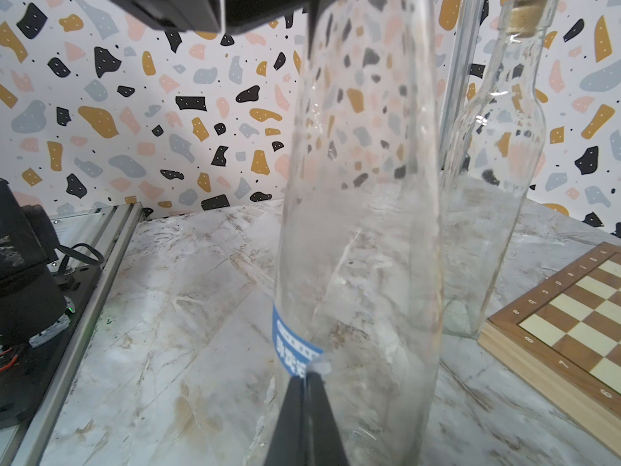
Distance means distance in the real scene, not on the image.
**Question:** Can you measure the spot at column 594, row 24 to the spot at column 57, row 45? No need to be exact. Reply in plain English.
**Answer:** The real-world distance between the spot at column 594, row 24 and the spot at column 57, row 45 is approximately 83 centimetres.

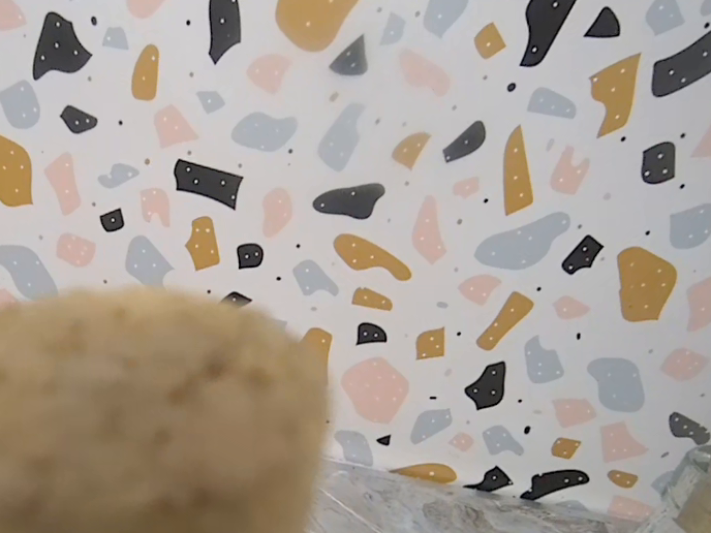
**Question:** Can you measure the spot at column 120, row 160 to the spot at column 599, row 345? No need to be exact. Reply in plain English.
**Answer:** The real-world distance between the spot at column 120, row 160 and the spot at column 599, row 345 is approximately 41 centimetres.

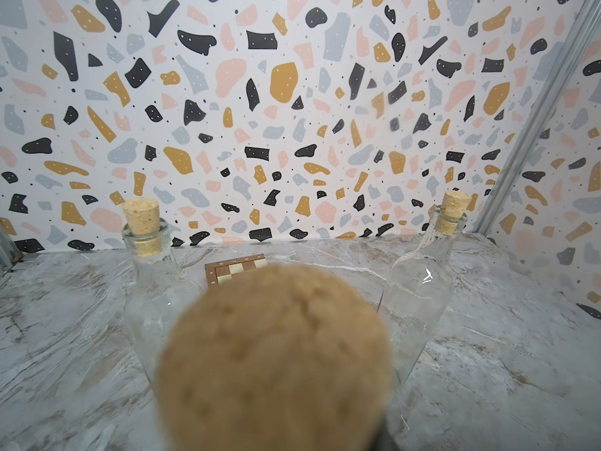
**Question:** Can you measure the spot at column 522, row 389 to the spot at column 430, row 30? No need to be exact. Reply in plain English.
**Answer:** The real-world distance between the spot at column 522, row 389 and the spot at column 430, row 30 is approximately 60 centimetres.

